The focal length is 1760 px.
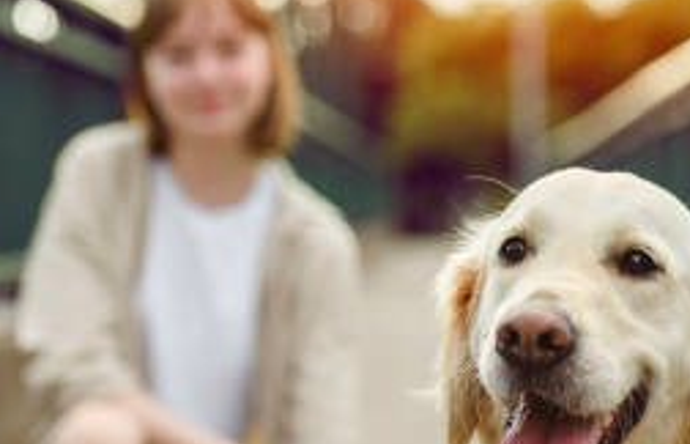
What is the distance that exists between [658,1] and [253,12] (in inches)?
2516

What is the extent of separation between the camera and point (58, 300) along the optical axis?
12.3 ft

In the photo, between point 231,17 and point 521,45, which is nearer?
point 231,17

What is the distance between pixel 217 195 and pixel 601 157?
16771mm

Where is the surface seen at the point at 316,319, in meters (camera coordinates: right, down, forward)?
(-0.06, 0.22, 3.91)

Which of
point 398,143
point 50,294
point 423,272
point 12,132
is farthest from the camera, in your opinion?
point 398,143

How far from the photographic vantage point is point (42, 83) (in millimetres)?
8474

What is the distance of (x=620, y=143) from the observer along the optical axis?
18.2m

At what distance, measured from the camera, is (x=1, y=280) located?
7.70 metres

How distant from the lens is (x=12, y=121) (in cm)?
791

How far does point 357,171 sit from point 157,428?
2956 cm

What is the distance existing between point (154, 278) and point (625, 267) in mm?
1643

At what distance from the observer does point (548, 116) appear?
65.7m

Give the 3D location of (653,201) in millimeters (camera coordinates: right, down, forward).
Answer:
(452, -31, 2556)

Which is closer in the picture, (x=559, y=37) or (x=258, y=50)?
(x=258, y=50)

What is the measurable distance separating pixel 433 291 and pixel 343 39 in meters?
38.7

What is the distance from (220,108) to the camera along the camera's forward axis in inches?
153

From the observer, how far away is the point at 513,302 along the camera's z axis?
2382mm

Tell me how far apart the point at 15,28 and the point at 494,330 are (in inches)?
225

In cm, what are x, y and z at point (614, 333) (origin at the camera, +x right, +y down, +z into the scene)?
(37, 15, 241)

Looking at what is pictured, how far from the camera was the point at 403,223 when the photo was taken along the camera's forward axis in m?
60.3

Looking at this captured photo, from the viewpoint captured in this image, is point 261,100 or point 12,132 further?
point 12,132

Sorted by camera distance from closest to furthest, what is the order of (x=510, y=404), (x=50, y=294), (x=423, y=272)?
1. (x=510, y=404)
2. (x=50, y=294)
3. (x=423, y=272)
